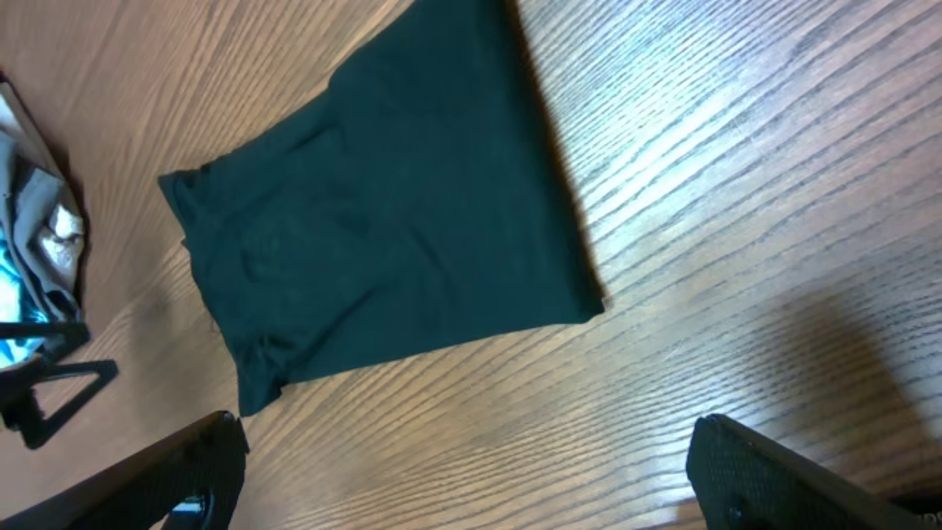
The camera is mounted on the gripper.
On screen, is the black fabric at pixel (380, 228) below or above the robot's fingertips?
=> above
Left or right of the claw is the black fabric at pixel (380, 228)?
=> left
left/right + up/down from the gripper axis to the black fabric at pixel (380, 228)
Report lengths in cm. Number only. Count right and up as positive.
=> (-5.9, -4.1)
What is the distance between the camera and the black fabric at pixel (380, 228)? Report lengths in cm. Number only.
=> 31.9
